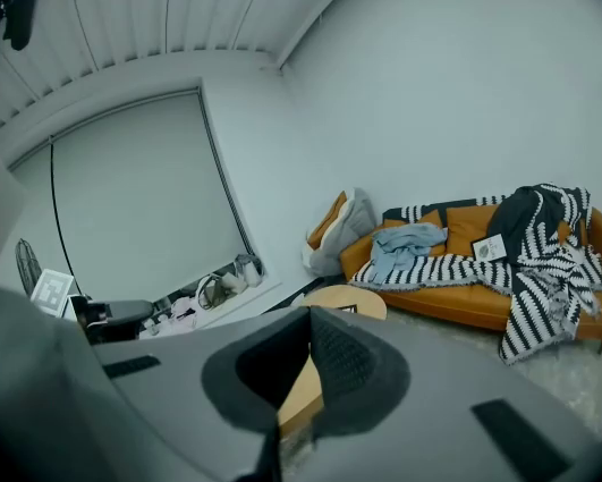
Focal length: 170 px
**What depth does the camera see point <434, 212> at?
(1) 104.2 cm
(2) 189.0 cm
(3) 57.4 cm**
1

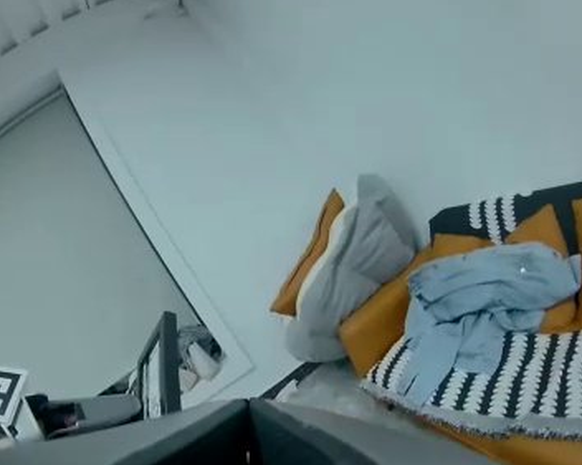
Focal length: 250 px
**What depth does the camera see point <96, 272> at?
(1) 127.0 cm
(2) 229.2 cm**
1

